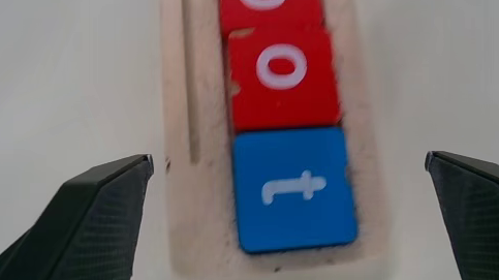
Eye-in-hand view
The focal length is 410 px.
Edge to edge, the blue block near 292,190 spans 3.0 cm.
